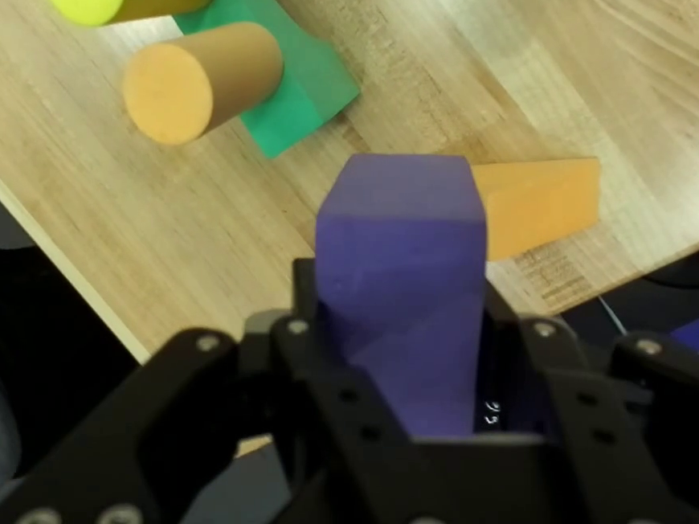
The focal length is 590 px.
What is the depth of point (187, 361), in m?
0.111
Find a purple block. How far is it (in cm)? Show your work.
Pixel: (402, 219)
Edge pixels: (318, 294), (483, 296)
Size in pixels = √((483 - 318)² + (296 - 294)²) = 165 px
True size ≈ 3.7 cm
Depth = focal length × true size / size in pixels = 590 × 3.7 / 165 = 13.2 cm
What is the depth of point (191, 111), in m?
0.218
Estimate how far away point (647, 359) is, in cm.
11.5
